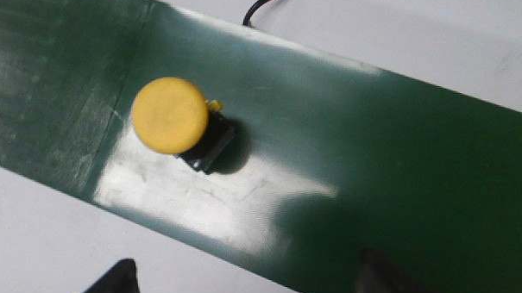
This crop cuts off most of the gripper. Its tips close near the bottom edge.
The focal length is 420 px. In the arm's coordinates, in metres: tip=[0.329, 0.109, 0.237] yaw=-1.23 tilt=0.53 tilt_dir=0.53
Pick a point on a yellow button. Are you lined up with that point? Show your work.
Yellow button: pixel (170, 108)
Spot straight below the gripper: (278, 261)
Error right in the picture ≈ -0.041 m
Error up in the picture ≈ 0.072 m
Picture right, in the arm's axes = (cos(yaw), sin(yaw)) = (cos(-1.23), sin(-1.23)) = (0.334, -0.942)
Picture up, in the arm's axes = (-sin(yaw), cos(yaw)) = (0.942, 0.334)
Move = error right · picture right + error up · picture up = -0.041 · (0.334, -0.942) + 0.072 · (0.942, 0.334) = (0.054, 0.063) m
New position = tip + move = (0.329, 0.109) + (0.054, 0.063) = (0.383, 0.172) m
Distance to move = √(0.054² + 0.063²) = 0.083 m
Lined up (within 0.02 m)? 0.083 ≥ 0.02, so no
